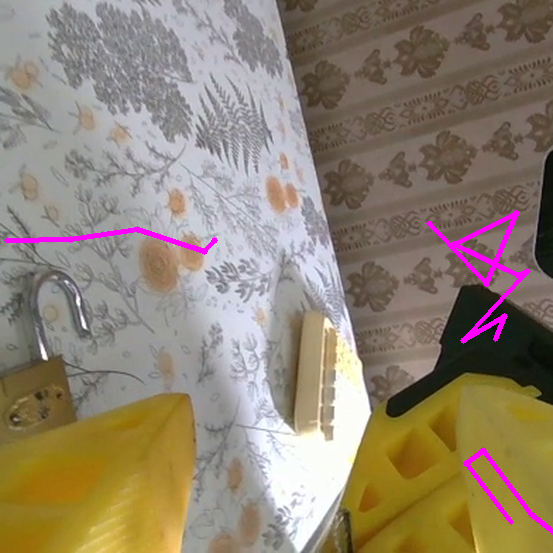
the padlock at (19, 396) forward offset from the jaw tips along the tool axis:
0.109 m
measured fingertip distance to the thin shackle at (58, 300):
0.240 m
